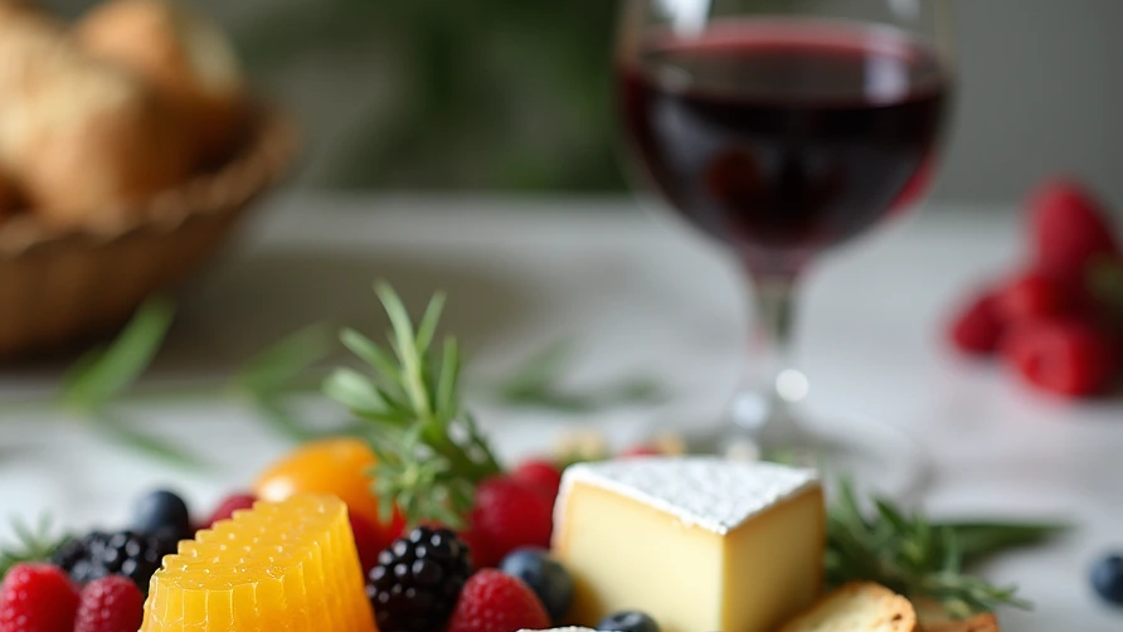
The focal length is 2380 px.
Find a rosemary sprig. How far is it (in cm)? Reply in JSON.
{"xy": [416, 416], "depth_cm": 59.4}
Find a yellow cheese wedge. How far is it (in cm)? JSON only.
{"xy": [691, 543], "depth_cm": 54.3}
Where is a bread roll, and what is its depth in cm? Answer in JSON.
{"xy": [58, 124], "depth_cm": 78.3}
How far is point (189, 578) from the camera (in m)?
0.52
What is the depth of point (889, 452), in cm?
74.1
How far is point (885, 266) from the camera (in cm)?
94.3
